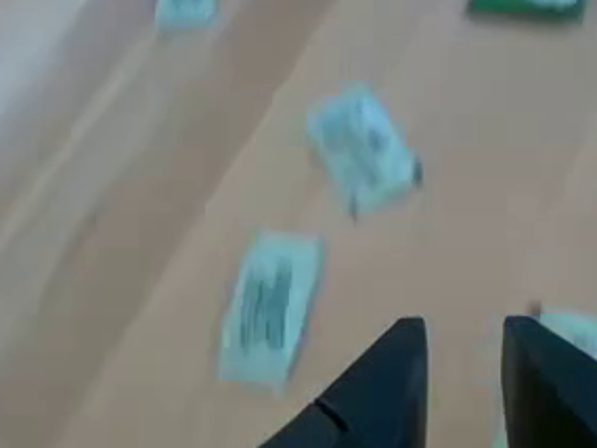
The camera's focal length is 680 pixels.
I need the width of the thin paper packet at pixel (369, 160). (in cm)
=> 3.5 centimeters.
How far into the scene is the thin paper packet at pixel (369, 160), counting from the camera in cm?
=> 29.8 centimeters.
